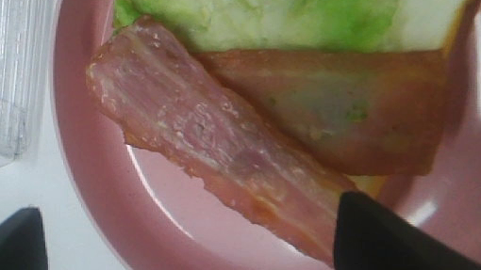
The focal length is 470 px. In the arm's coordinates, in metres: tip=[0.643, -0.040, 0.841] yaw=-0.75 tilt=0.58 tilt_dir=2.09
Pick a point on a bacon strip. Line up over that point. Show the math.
Bacon strip: at (172, 109)
Going straight down, the gripper lands at: (270, 167)
Error right in the image ≈ -0.044 m
Error up in the image ≈ 0.016 m
Image right, in the arm's axes = (cos(yaw), sin(yaw)) = (cos(-0.75), sin(-0.75)) = (0.732, -0.682)
Image up, in the arm's axes = (-sin(yaw), cos(yaw)) = (0.682, 0.732)
Move = error right * image right + error up * image up = -0.044 * (0.732, -0.682) + 0.016 * (0.682, 0.732) = (-0.021, 0.042) m
Goal = tip + move = (0.643, -0.040) + (-0.021, 0.042) = (0.622, 0.002) m
Length of the move = sqrt((-0.021)^2 + 0.042^2) = 0.047 m
Lined up before moving (within 0.02 m)? 0.047 >= 0.02, so no
